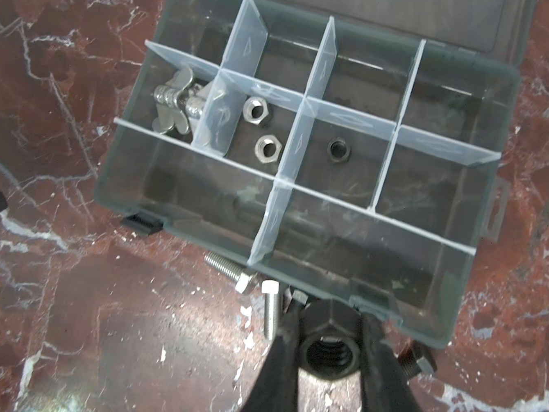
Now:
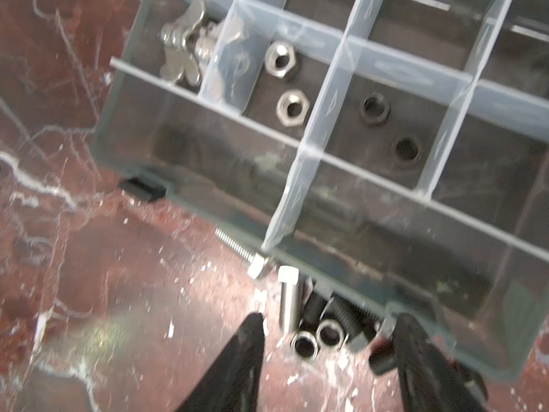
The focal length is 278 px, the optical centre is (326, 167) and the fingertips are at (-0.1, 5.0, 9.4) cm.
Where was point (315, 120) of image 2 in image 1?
[286, 158]
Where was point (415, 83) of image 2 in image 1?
[360, 125]
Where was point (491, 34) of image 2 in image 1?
[407, 93]
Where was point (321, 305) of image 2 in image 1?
[299, 309]
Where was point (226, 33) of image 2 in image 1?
[213, 95]
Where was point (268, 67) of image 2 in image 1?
[245, 117]
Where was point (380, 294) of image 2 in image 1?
[346, 294]
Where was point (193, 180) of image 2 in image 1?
[183, 214]
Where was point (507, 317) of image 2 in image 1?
[442, 301]
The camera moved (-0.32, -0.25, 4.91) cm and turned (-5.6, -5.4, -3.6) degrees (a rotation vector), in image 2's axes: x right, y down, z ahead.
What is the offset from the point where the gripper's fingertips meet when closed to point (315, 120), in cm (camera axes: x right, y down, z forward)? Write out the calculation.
Match in image 1: (286, 158)
Lens distortion: small, but non-square pixels can throw off triangulation
Depth ≈ 15.9 cm
Right of the camera ≈ -0.7 cm
Down from the camera ≈ -2.5 cm
From the fingertips = (right, down, depth) - fingertips = (-0.7, -2.5, 15.9) - (-0.1, 5.0, 9.4) = (-0.6, -7.5, 6.5) cm
Is that point where the fingertips would close? no
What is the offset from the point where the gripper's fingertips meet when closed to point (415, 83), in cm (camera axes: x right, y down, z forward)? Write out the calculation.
Match in image 1: (360, 125)
Lens distortion: small
Corrected for the turn = (360, 125) rotated by (5.6, 5.4, 3.6) degrees = (391, 99)
Parallax in x = 391 - 415 = -24 px
Pixels from centre = 391 - 326 = 65 px
Depth = (focal length * move right - pixels from centre * move ahead) / parallax = (278 * (-0.32) - 65 * 4.91) / (-24) = (-88.96 - 319.15) / (-24) = -408.11 / (-24) = 17.0 cm
Right of the camera ≈ 5.4 cm
Down from the camera ≈ -4.9 cm
From the fingertips = (right, down, depth) - fingertips = (5.4, -4.9, 17.0) - (-0.1, 5.0, 9.4) = (5.5, -9.9, 7.6) cm
Is that point where the fingertips would close? no
